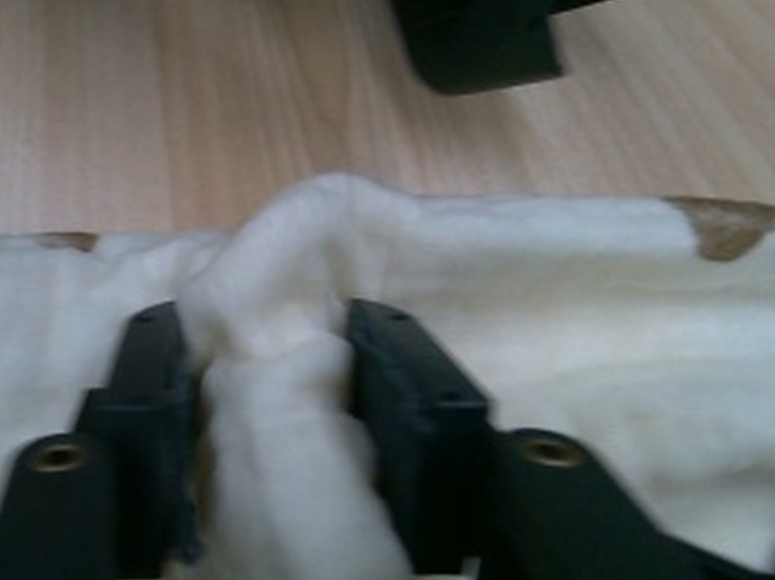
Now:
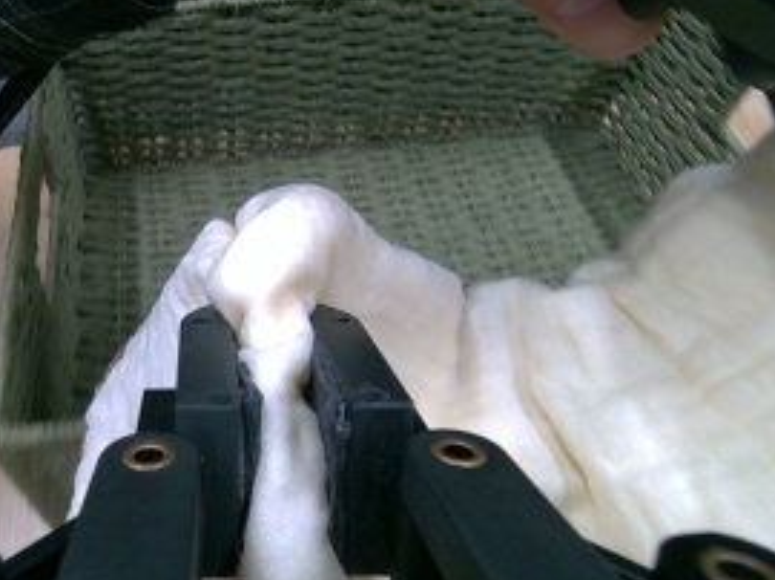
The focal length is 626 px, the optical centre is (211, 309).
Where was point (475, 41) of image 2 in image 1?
out of view
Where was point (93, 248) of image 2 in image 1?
out of view
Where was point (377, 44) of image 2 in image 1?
out of view
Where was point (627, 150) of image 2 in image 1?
out of view
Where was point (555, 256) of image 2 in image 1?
out of view
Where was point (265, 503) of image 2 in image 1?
moved
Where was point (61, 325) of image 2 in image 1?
out of view
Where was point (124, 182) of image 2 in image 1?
out of view
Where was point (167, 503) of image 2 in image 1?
on the gripper
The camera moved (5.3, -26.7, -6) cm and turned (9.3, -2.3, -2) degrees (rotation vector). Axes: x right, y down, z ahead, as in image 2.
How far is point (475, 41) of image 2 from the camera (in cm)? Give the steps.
Same point in image 1: out of view, so can't triangulate
Depth by eye ≈ 39.2 cm
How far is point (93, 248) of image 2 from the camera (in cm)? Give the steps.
Same point in image 1: out of view, so can't triangulate
Depth by eye ≈ 39.2 cm
